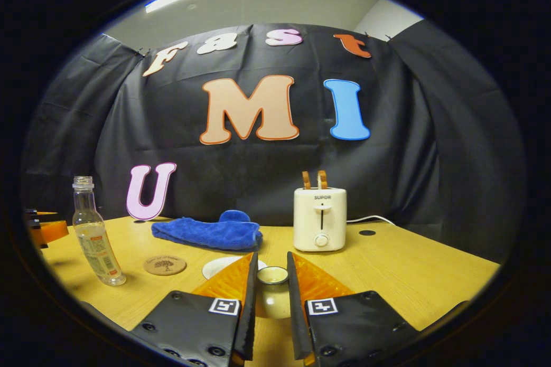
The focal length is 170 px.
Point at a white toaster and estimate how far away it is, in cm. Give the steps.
Position in the image: (319, 218)
Endpoints: (293, 218), (346, 218)
Apparent size = 346 - 293 = 53 px
Physical size ≈ 12.4 cm
Distance from the camera = focal length * physical size / apparent size = 170 * 12.4 / 53 = 39.8 cm
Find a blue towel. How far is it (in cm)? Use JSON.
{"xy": [208, 232], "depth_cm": 42.9}
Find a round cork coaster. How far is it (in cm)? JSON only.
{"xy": [165, 265], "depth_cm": 25.0}
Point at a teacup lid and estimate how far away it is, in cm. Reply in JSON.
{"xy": [272, 276], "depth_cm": 11.3}
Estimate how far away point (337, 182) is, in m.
0.597
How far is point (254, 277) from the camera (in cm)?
10.5
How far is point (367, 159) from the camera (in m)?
0.568
